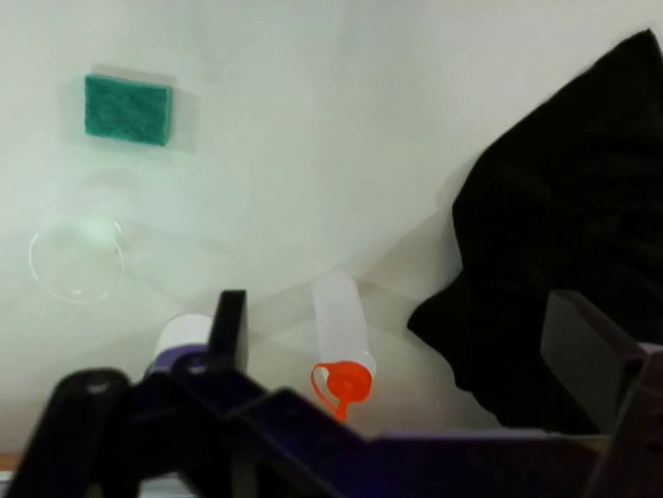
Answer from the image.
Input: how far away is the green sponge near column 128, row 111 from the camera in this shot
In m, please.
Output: Close to 0.545 meters.
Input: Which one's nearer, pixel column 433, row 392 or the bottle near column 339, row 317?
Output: The closer one is the bottle near column 339, row 317.
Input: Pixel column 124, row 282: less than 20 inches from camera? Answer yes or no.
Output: no
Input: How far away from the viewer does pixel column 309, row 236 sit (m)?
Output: I'd estimate 0.642 meters.
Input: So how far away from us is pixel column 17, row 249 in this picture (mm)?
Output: 611 millimeters or so.
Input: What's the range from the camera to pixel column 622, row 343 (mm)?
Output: It's 132 millimeters away.
